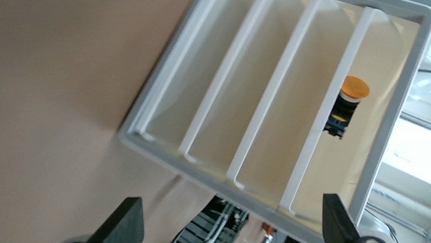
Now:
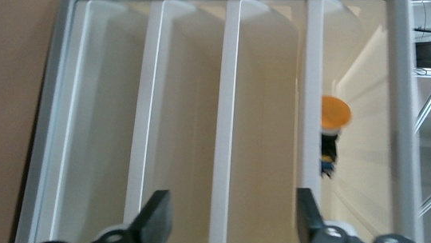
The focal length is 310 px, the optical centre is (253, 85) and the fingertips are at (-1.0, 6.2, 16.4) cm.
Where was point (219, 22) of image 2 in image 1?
[302, 8]
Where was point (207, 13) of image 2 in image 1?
out of view
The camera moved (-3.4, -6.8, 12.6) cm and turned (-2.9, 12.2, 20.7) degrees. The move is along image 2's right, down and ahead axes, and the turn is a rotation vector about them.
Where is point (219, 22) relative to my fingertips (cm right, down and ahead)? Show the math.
In image 1: (302, 8)
Lens distortion: small
Corrected for the turn = (302, 8) rotated by (2.9, -12.2, -20.7) degrees = (204, -9)
Disparity in y = -9 - 22 = -31 px
Pixels from centre = -9 - 85 = -94 px
Depth = (focal length × move down - pixels from centre × move ahead) / disparity = (310 × (-6.8) - (-94) × 12.6) / (-31) = (-2108 - (-1184.4)) / (-31) = -923.6 / (-31) = 29.8 cm
Right of the camera = (x - centre x) × depth / focal length = (219 - 253) × 29.8 / 310 = -3.3 cm
Down from the camera = (y - centre y) × depth / focal length = (22 - 85) × 29.8 / 310 = -6.1 cm
Offset = (right, down, depth) - fingertips = (-3.3, -6.1, 29.8) - (-1.0, 6.2, 16.4) = (-2.3, -12.3, 13.4) cm
Would closing now pinch that exact spot? no
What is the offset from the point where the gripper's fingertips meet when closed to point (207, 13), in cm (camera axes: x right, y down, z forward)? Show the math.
In image 1: out of view, so can't triangulate
Depth by eye ≈ 28.2 cm
Right of the camera = (x - centre x) × depth / focal length = (207 - 253) × 28.2 / 310 = -4.2 cm
Down from the camera = (y - centre y) × depth / focal length = (13 - 85) × 28.2 / 310 = -6.5 cm
Offset = (right, down, depth) - fingertips = (-4.2, -6.5, 28.2) - (-1.0, 6.2, 16.4) = (-3.2, -12.7, 11.8) cm
Would closing now pinch that exact spot? no
